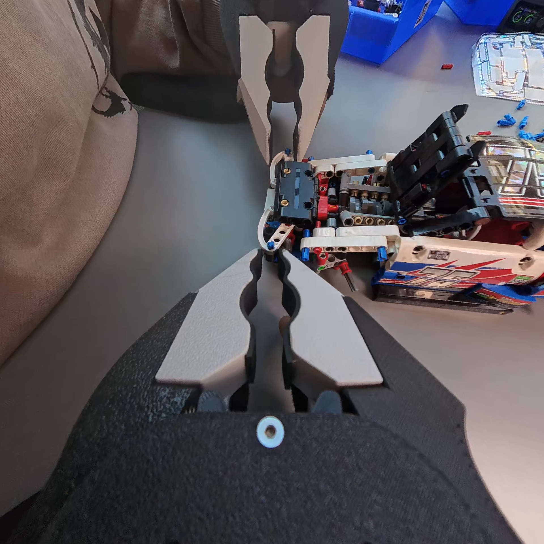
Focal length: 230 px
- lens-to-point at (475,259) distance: 138 millimeters.
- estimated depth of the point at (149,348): 72 millimeters.
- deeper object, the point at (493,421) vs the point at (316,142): The point at (316,142).
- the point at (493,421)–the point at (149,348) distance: 196 millimeters.
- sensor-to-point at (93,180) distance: 195 millimeters.
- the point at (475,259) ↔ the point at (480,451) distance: 111 millimeters.
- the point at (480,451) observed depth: 131 millimeters.
